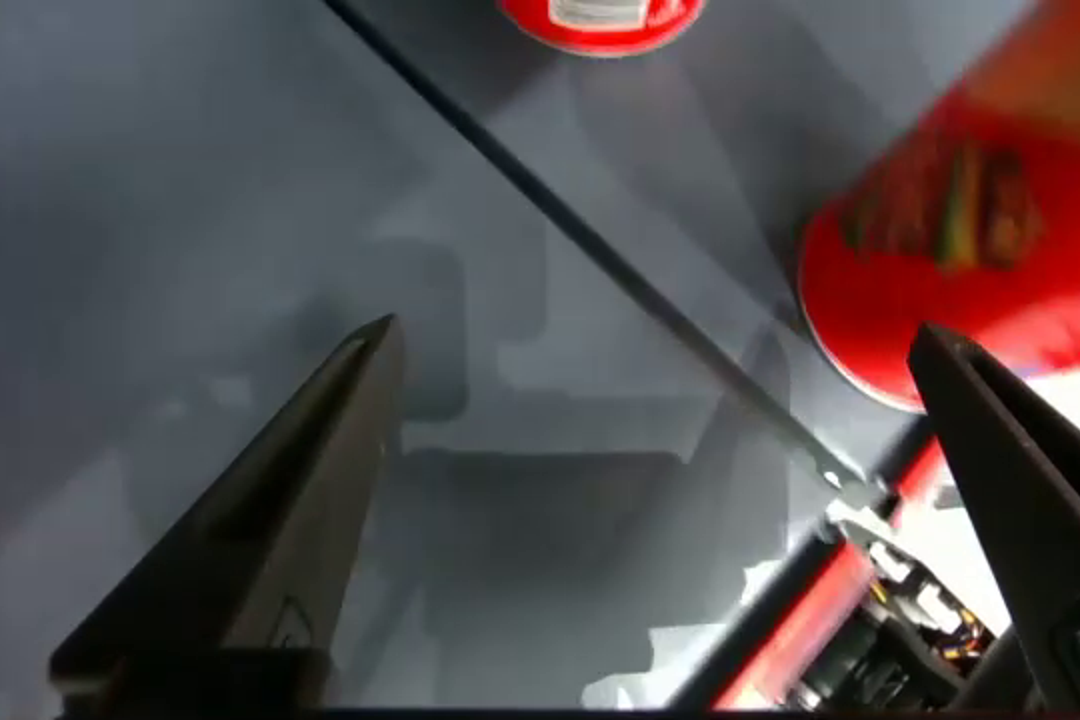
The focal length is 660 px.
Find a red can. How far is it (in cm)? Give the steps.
Location: (607, 37)
Endpoints: (523, 29), (685, 29)
Size in the image = 685 - 523 = 162 px
True size ≈ 4.4 cm
Distance from the camera = focal length * true size / size in the image = 660 * 4.4 / 162 = 17.9 cm
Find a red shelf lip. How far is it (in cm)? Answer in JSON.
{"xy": [821, 611], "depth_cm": 15.8}
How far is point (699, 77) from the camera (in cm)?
18.2
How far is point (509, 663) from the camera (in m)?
0.146
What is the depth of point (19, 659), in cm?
13.7
